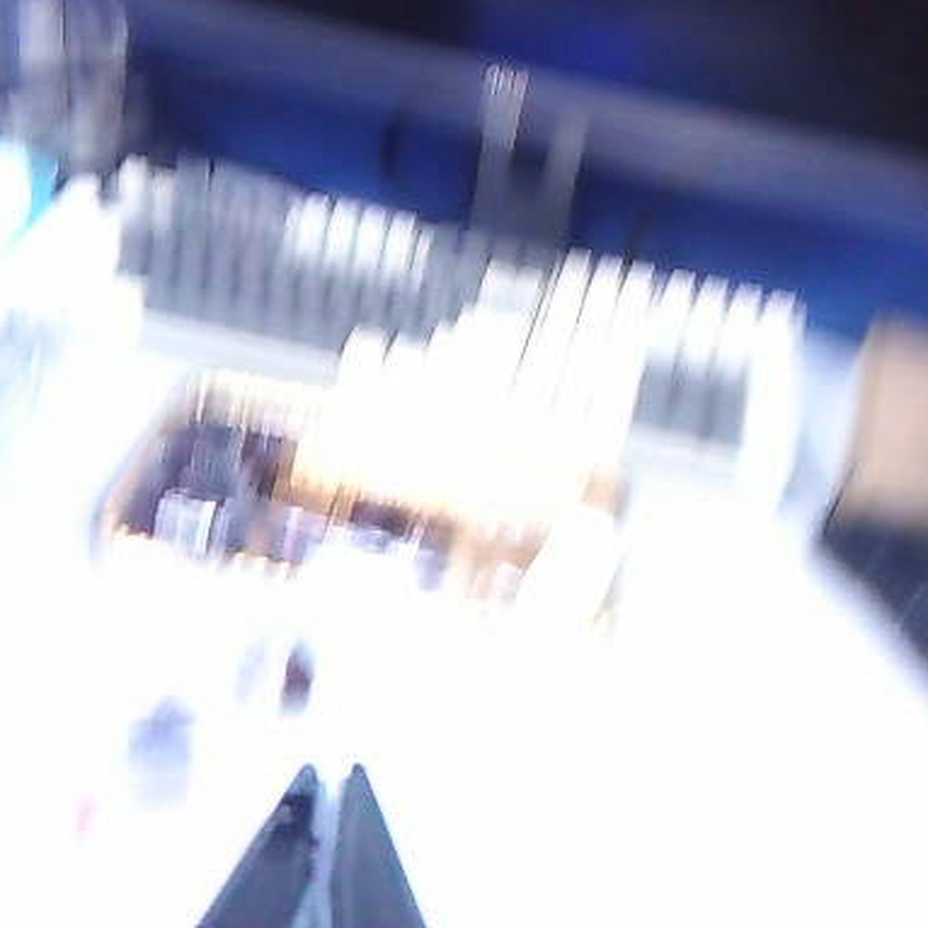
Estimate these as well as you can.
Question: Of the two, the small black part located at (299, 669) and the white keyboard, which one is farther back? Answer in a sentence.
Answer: The white keyboard sits farther back.

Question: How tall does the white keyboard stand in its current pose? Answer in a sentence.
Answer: It's 2.2 inches tall.

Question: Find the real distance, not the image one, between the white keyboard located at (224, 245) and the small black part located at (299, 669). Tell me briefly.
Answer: Close to 11.4 inches.

